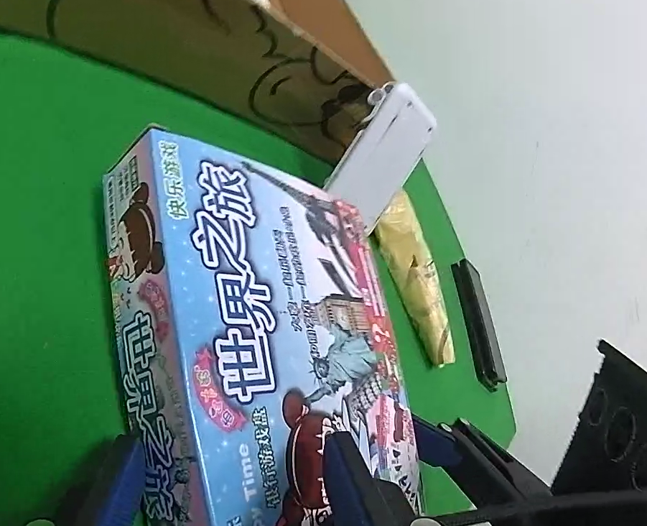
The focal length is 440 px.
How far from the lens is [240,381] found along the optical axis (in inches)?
4.60

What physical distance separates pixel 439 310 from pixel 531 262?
17.14 inches

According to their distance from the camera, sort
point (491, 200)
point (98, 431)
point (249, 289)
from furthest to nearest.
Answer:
point (491, 200) > point (249, 289) > point (98, 431)

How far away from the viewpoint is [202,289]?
0.12 meters

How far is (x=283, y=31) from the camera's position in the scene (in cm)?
20.5

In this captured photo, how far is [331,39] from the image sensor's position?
0.42 metres

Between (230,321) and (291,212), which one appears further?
(291,212)

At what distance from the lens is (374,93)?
0.27 meters

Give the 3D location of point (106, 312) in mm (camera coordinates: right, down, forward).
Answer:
(-69, 15, 127)

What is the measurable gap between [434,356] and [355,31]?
324mm

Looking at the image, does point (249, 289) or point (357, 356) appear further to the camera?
point (357, 356)

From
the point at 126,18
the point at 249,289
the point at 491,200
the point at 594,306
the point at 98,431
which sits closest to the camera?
the point at 98,431

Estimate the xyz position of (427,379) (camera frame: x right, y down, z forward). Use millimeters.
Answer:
(87, 91, 341)

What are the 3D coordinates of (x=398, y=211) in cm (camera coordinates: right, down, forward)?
(6.0, -4.1, 34.3)

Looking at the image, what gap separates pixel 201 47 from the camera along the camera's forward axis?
0.639 feet

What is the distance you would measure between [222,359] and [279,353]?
0.075ft

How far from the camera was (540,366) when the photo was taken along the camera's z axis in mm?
664

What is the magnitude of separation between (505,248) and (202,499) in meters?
0.72

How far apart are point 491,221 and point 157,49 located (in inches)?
26.04

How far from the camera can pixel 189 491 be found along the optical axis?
0.320 ft

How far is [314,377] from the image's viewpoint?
14.2 centimetres

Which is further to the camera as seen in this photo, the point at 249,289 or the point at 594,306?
the point at 594,306

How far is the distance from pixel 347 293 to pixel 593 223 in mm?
650
